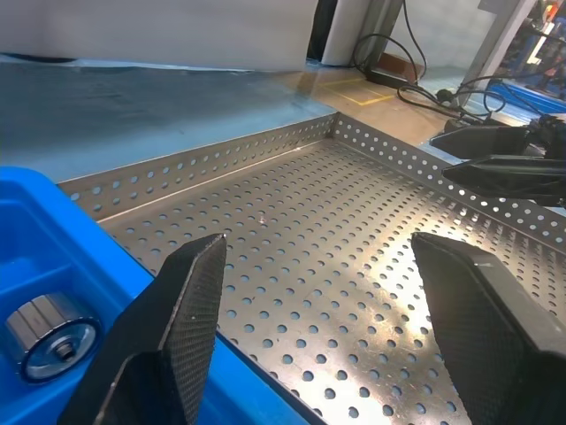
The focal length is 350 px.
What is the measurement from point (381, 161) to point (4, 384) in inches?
17.79

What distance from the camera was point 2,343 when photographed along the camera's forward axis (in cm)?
13.7

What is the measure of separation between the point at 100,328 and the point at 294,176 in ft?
0.88

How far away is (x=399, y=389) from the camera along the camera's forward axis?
0.20 meters

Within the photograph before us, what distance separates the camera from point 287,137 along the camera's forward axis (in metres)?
0.43

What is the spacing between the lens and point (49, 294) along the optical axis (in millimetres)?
149

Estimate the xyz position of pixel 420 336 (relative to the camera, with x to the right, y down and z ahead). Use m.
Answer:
(0.095, 0.083, 0.235)

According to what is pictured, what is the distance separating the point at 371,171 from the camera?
0.45m

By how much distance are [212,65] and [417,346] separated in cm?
59.6

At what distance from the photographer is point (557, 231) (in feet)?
1.29

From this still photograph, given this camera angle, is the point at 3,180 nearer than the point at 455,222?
Yes

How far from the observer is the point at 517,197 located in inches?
9.32

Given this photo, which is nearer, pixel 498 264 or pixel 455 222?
pixel 498 264

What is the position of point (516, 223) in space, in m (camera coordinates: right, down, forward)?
(0.282, 0.011, 0.409)

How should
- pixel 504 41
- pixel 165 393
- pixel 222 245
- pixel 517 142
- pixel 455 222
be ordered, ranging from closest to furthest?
pixel 165 393, pixel 222 245, pixel 517 142, pixel 455 222, pixel 504 41

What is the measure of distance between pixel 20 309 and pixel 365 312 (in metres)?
0.20

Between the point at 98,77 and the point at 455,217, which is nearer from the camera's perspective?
the point at 455,217

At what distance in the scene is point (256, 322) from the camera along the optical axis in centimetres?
20.8

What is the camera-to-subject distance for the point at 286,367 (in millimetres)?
191

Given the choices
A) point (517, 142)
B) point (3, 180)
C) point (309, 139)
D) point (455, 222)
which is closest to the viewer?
point (3, 180)

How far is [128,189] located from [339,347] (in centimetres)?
19.0

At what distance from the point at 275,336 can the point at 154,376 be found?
0.495 feet

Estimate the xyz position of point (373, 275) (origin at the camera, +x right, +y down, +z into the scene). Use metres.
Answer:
(0.073, 0.049, 0.276)
